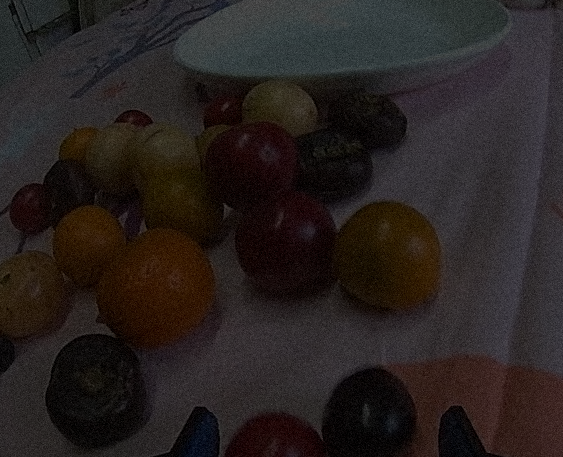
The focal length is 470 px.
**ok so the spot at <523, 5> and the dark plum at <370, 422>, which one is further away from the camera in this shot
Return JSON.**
{"result": "spot at <523, 5>"}

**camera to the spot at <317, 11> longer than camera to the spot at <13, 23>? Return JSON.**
{"result": false}

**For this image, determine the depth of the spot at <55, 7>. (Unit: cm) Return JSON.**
{"result_cm": 140.4}

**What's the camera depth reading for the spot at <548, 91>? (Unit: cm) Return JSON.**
{"result_cm": 26.3}

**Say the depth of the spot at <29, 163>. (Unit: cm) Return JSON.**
{"result_cm": 35.1}

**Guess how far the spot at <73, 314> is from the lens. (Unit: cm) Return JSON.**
{"result_cm": 20.3}

